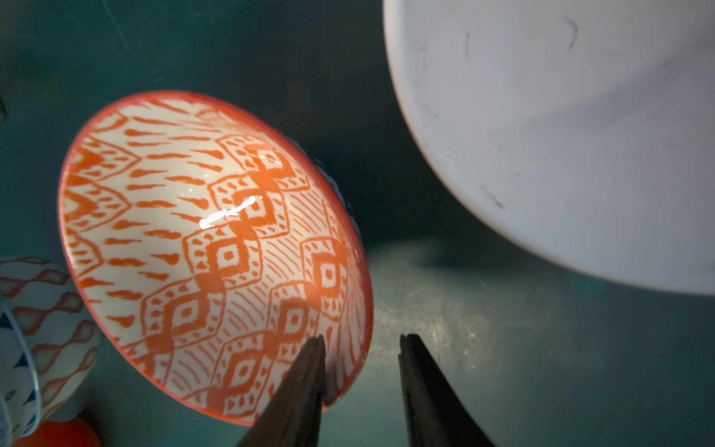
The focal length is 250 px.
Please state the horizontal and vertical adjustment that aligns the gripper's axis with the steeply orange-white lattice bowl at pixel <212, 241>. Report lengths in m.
0.077 left, then 0.021 up
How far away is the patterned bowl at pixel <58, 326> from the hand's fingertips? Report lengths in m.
0.202
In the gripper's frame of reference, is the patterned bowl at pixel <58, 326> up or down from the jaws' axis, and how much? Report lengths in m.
0.041 down
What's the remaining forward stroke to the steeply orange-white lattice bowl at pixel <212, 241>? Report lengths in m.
0.043
